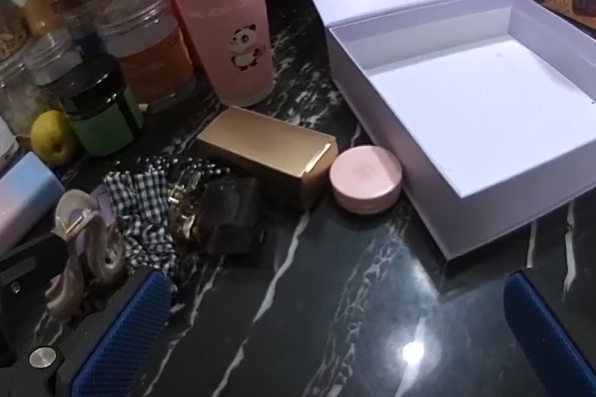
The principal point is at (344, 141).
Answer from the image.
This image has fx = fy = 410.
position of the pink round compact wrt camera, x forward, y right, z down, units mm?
277, 19, 16

